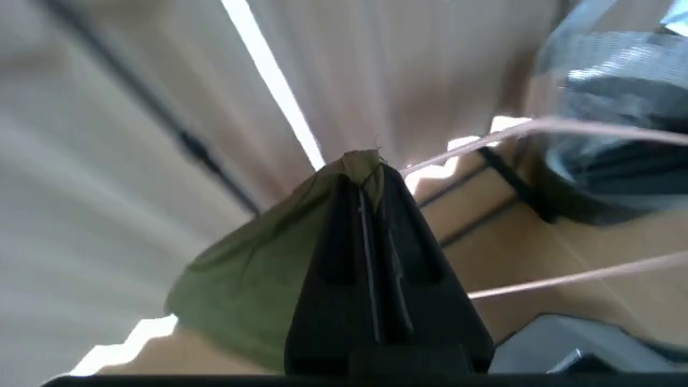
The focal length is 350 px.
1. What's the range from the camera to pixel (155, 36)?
577mm
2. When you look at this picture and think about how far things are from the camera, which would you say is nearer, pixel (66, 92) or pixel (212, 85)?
Pixel (66, 92)
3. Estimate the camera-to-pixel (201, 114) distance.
718mm
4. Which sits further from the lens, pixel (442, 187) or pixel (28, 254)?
Pixel (442, 187)
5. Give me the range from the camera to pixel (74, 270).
846mm
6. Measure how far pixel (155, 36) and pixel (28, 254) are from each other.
557mm
